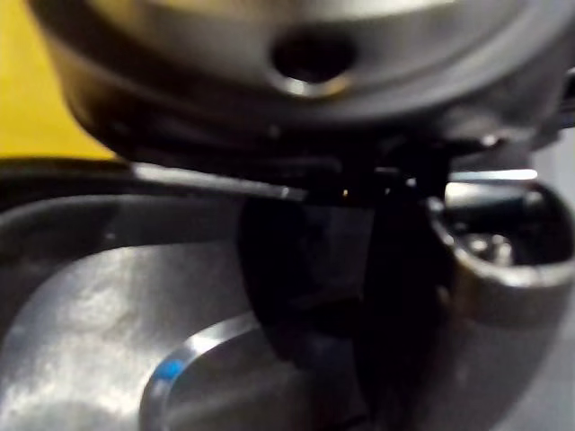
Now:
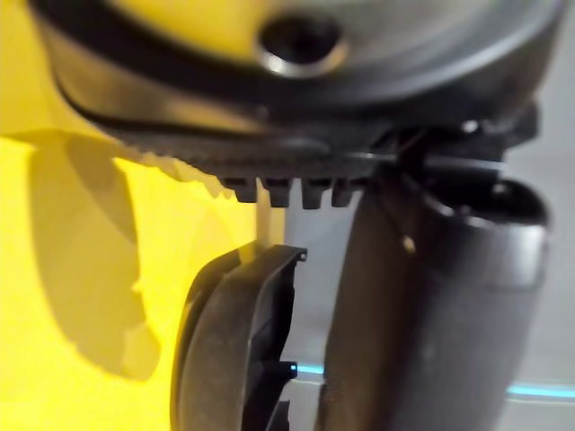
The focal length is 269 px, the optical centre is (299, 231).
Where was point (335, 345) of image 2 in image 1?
on the gripper
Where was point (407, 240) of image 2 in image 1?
on the gripper
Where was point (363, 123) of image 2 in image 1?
on the gripper
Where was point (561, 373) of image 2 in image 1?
out of view
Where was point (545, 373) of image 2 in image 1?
out of view
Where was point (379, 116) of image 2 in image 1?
on the gripper
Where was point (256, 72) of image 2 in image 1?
moved
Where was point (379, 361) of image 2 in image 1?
on the gripper
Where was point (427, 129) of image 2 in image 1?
on the gripper
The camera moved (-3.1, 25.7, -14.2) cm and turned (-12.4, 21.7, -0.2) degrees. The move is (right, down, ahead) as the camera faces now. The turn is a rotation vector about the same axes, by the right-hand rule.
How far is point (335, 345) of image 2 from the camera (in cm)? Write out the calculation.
In image 1: it moves with the camera, so can't triangulate
Depth by eye ≈ 7.3 cm
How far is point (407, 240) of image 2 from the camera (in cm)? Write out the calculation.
In image 1: it moves with the camera, so can't triangulate
Depth by eye ≈ 4.5 cm
